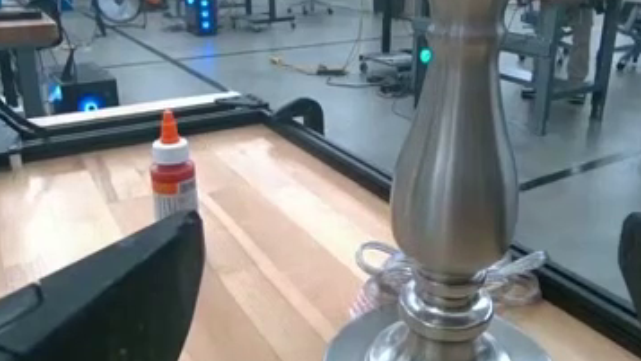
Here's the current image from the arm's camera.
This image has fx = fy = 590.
> How far left/right must the TCP travel to sit in line with the red bottle?
a. left: 148 mm
b. right: 148 mm
a. left: 148 mm
> The red bottle: still ahead of the fingertips after they advance 760 mm in the direction they face?
a. Yes
b. No
b. No
